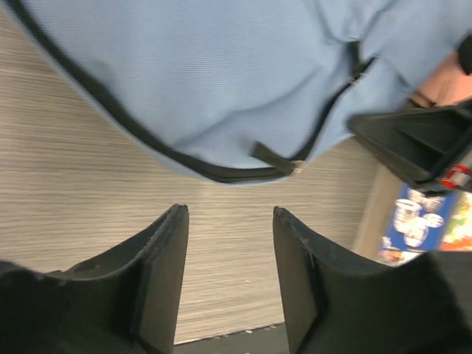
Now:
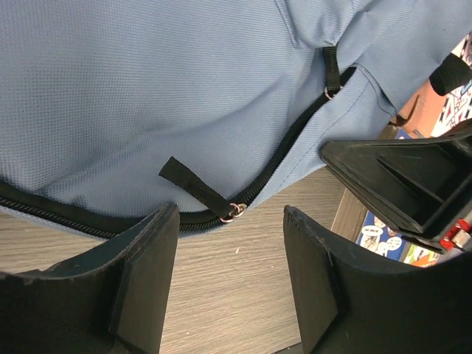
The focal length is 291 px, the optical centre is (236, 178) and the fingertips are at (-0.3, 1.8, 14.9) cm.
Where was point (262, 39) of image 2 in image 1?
[301, 40]
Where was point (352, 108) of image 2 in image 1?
[374, 90]
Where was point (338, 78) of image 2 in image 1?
[362, 67]
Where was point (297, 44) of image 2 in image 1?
[328, 41]
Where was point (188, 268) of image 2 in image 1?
[249, 224]
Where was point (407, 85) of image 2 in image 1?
[421, 68]
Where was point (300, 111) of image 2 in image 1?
[334, 95]
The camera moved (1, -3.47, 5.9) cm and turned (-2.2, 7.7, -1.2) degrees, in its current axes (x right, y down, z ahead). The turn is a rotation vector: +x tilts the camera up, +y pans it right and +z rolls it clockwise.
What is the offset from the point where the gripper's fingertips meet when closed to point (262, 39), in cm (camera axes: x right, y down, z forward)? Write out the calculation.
Same point in image 1: (301, 40)
Lens distortion: small
Corrected for the turn = (301, 40) rotated by (2.2, -7.7, 1.2) degrees = (265, 30)
Parallax in y = 30 − 39 = -9 px, too small to triangulate
Estimated depth ≈ 17.5 cm
Right of the camera = (x − centre x) × depth / focal length = (262 − 236) × 17.5 / 291 = 1.6 cm
Down from the camera = (y − centre y) × depth / focal length = (39 − 178) × 17.5 / 291 = -8.4 cm
From the fingertips = (right, down, depth) − fingertips = (1.6, -8.4, 17.5) − (-0.3, 1.8, 14.9) = (1.9, -10.2, 2.6) cm
Between the fingers? no
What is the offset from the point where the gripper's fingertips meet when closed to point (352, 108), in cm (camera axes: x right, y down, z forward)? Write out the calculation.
Same point in image 1: (374, 90)
Lens distortion: small
Corrected for the turn = (374, 90) rotated by (2.2, -7.7, 1.2) degrees = (332, 85)
Parallax in y = 85 − 108 = -23 px
Pixels from centre = 85 − 178 = -93 px
Depth = (focal length × move down − pixels from centre × move ahead) / parallax = (291 × (-3.47) − (-93) × 5.9) / (-23) = (-1009.77 − (-548.7)) / (-23) = -461.07 / (-23) = 20.0 cm
Right of the camera = (x − centre x) × depth / focal length = (352 − 236) × 20.0 / 291 = 8.0 cm
Down from the camera = (y − centre y) × depth / focal length = (108 − 178) × 20.0 / 291 = -4.8 cm
From the fingertips = (right, down, depth) − fingertips = (8.0, -4.8, 20.0) − (-0.3, 1.8, 14.9) = (8.3, -6.6, 5.1) cm
Between the fingers? no
